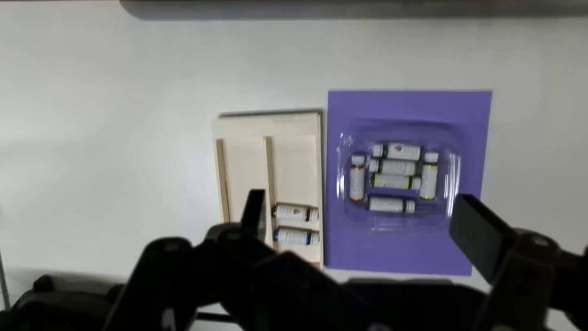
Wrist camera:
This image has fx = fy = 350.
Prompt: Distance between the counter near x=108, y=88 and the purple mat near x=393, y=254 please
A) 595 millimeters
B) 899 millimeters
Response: A)

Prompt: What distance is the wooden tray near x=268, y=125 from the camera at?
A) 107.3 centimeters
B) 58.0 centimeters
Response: B)

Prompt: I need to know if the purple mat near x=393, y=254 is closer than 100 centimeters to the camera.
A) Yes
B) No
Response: A)

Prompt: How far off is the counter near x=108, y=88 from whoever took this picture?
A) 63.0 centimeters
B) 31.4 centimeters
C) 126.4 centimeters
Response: A)

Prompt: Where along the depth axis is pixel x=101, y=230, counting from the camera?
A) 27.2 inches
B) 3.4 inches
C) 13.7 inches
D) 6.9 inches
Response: A)

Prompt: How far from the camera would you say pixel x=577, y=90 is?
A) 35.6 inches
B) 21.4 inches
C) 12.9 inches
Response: B)

